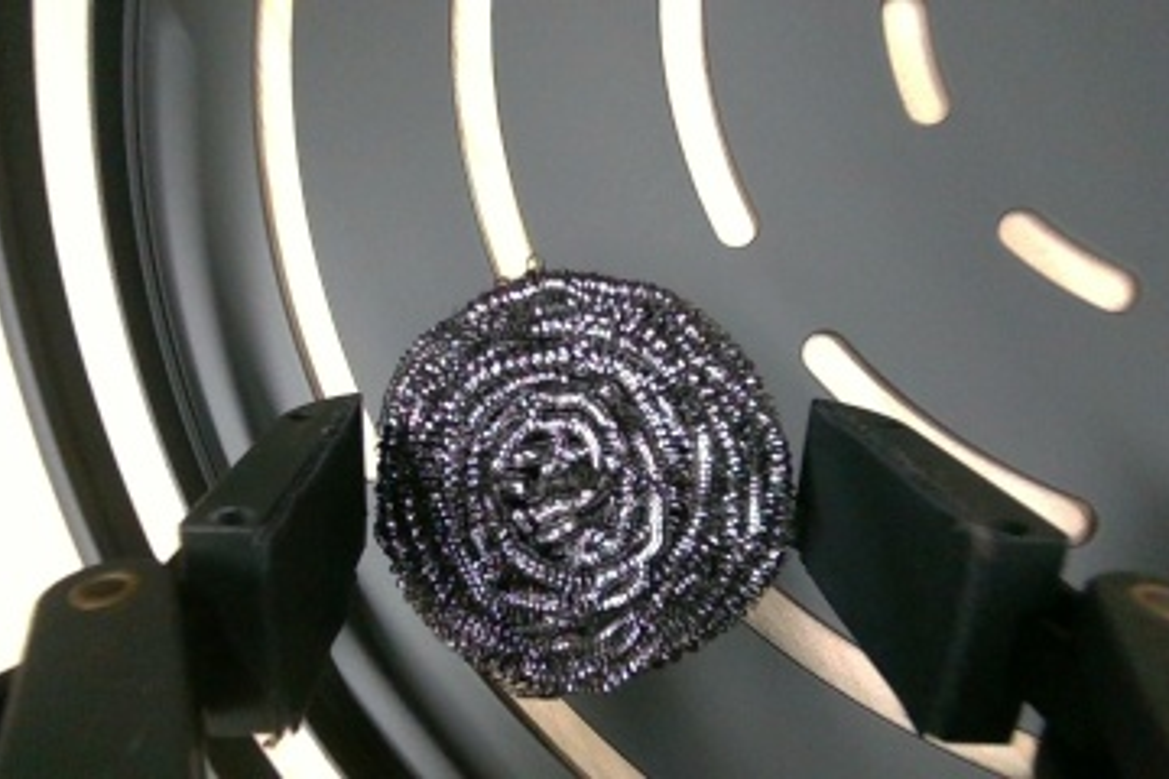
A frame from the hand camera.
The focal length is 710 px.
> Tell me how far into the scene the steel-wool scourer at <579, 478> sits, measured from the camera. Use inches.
Estimated at 3.0in.
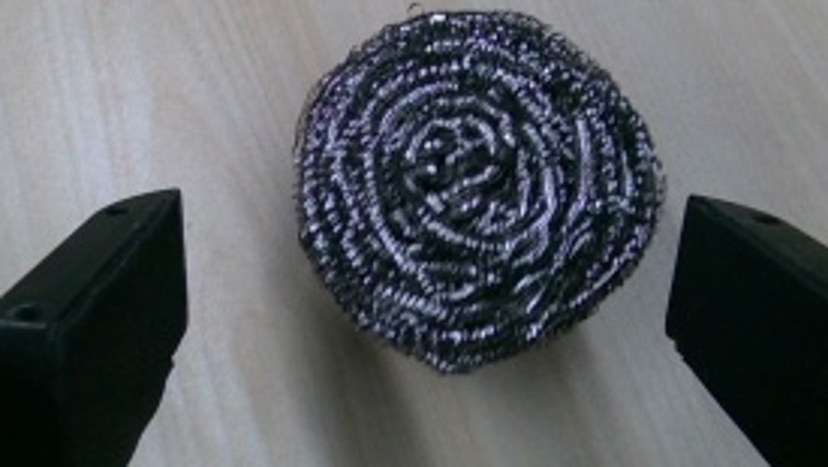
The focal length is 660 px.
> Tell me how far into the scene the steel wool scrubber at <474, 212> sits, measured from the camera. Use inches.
Estimated at 4.0in.
